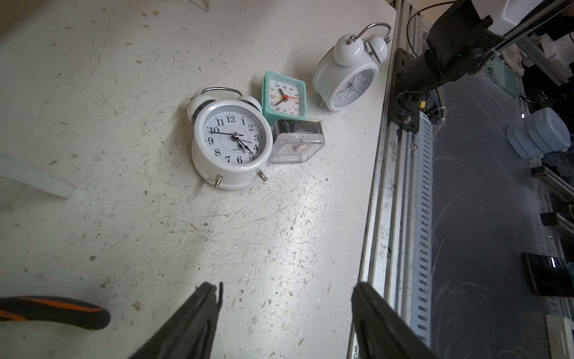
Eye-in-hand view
Tell me the distance from the viewpoint to the spot at pixel (x=232, y=338). Answer: 19.6 centimetres
Please tell me whether the spot at pixel (x=415, y=132) or the spot at pixel (x=447, y=41) is farther from the camera. Answer: the spot at pixel (x=415, y=132)
What distance is the spot at pixel (x=523, y=98) from the camera at? Answer: 65.5 centimetres
What's the distance from my viewpoint to the spot at pixel (x=368, y=128)? Answer: 35.0 centimetres
What's the spatial distance between the spot at pixel (x=500, y=99) and the spot at pixel (x=523, y=98)? Answer: 16.8 centimetres
Which of the spot at pixel (x=500, y=99) and the spot at pixel (x=74, y=246) is the camera farther from? Answer: the spot at pixel (x=500, y=99)
